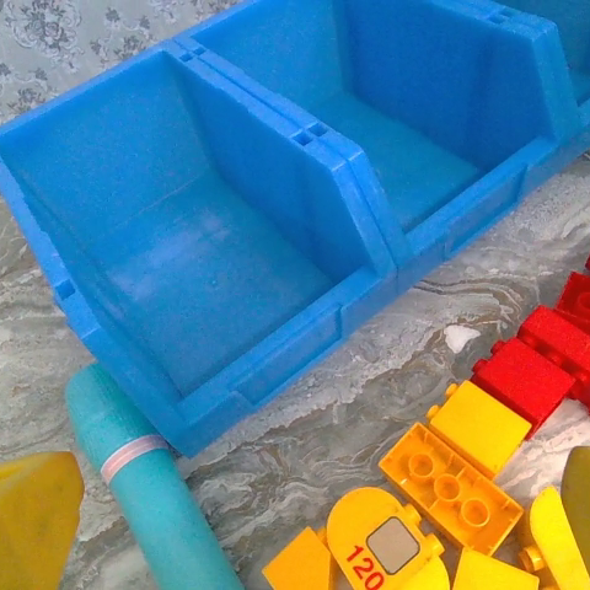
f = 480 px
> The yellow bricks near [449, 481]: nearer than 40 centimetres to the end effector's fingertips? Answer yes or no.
yes
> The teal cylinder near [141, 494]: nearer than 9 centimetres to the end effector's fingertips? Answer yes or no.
no
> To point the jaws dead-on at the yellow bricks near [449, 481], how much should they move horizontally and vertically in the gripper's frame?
6.6 centimetres to the right, 11.5 centimetres down
